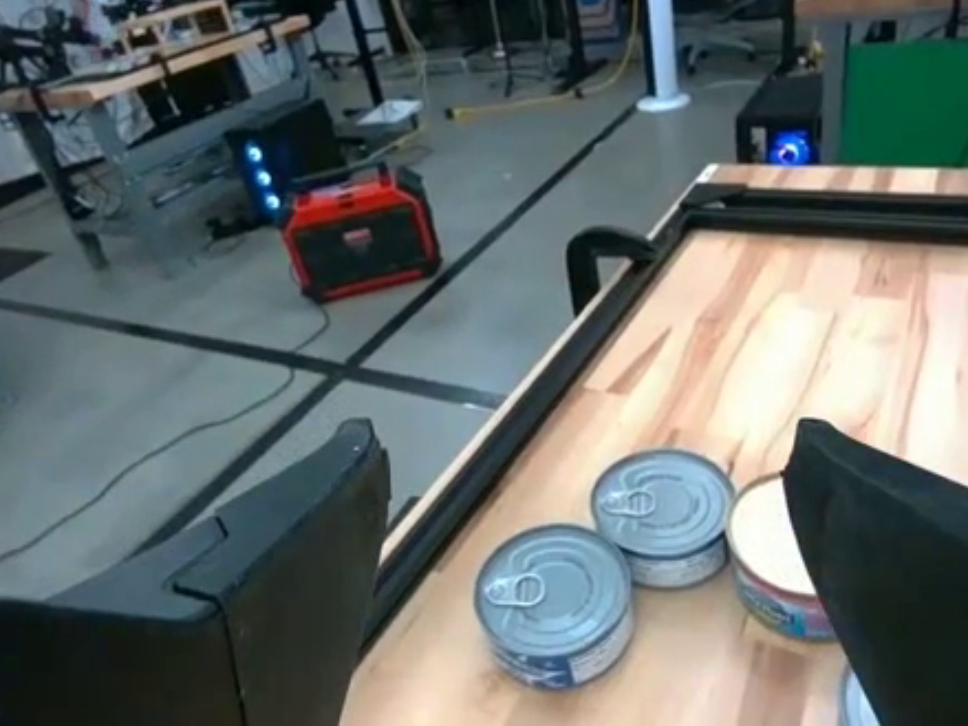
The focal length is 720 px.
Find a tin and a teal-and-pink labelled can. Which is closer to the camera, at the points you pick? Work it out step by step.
Tin: pixel (554, 574), depth ~ 40.3 cm
Teal-and-pink labelled can: pixel (775, 590), depth ~ 36.1 cm
Compare the depths: 36.1 < 40.3
Answer: teal-and-pink labelled can
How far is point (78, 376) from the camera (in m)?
2.64
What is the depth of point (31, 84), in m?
2.96
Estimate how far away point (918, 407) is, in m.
0.51
